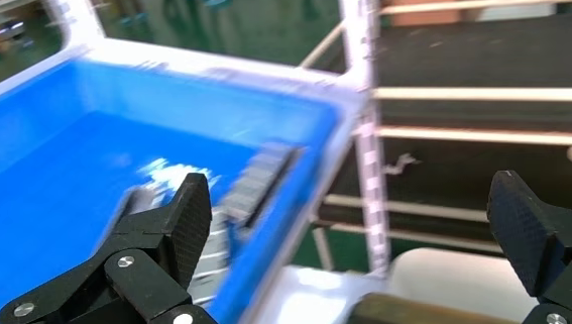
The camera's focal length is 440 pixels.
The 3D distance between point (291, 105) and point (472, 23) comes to 132.6 centimetres.
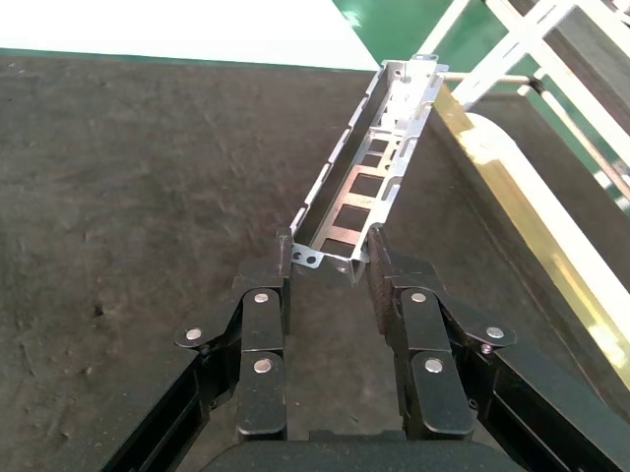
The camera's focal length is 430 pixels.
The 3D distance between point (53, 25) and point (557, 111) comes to 170.8 centimetres.
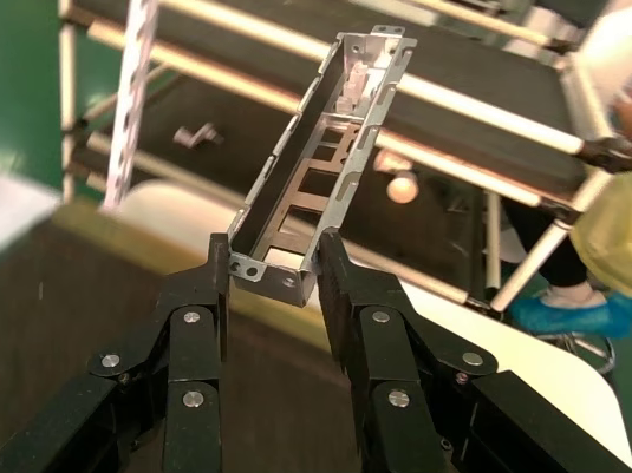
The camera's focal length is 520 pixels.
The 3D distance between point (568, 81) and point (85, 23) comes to 114.4 centimetres.
